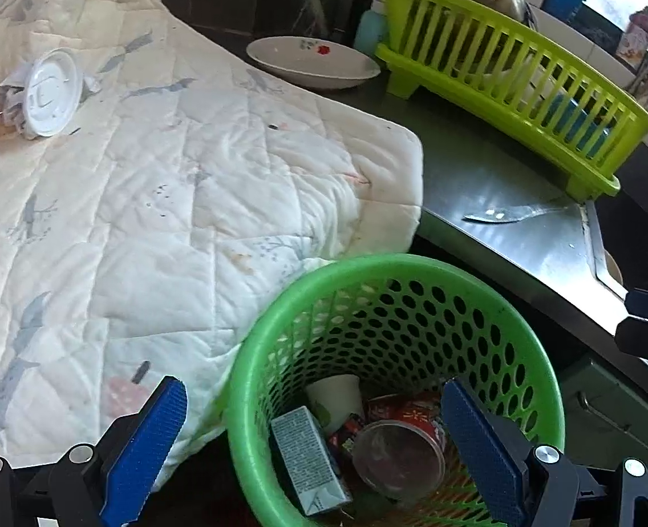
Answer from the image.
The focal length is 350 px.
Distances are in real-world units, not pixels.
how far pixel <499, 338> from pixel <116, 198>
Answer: 35.5 cm.
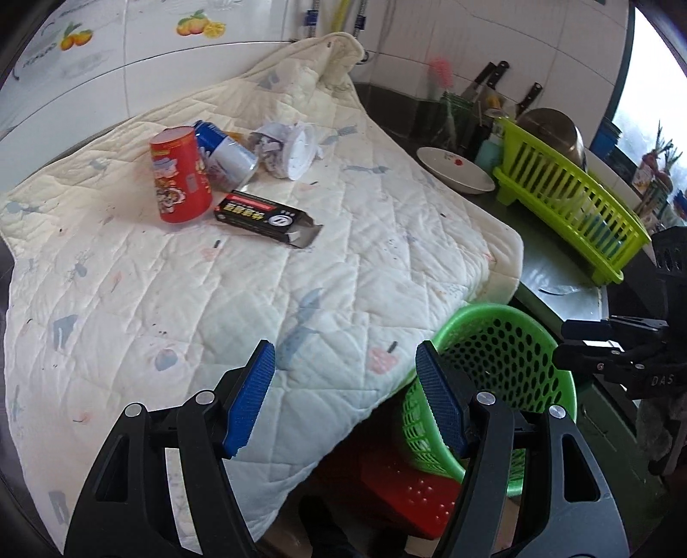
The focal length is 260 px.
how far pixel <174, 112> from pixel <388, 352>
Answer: 50.0 cm.
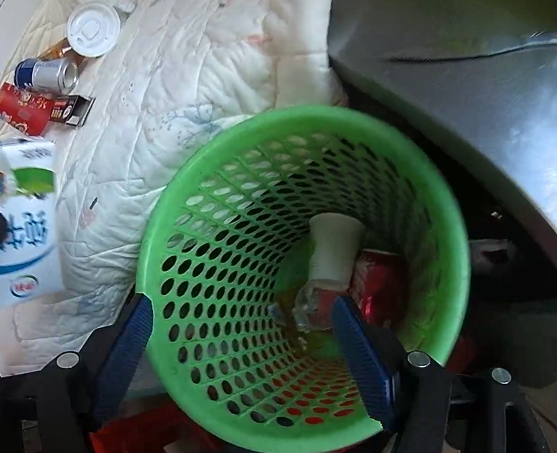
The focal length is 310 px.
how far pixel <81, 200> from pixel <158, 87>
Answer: 14.4 cm.
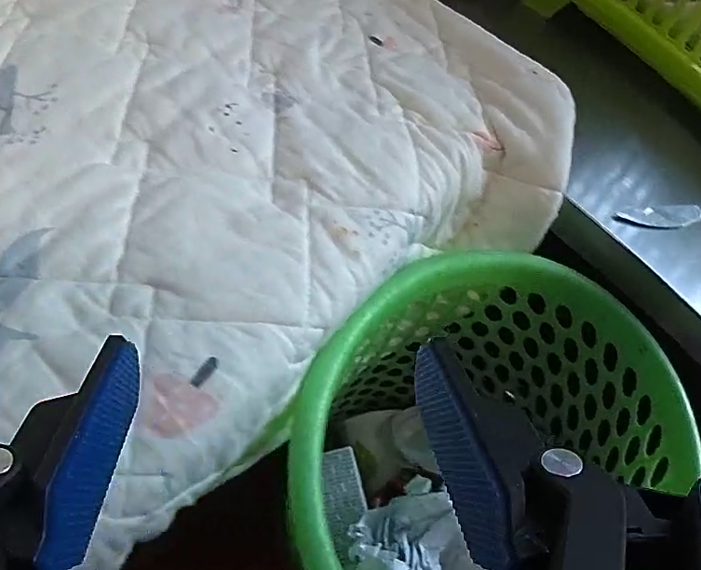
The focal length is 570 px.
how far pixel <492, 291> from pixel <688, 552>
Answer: 30.1 cm.
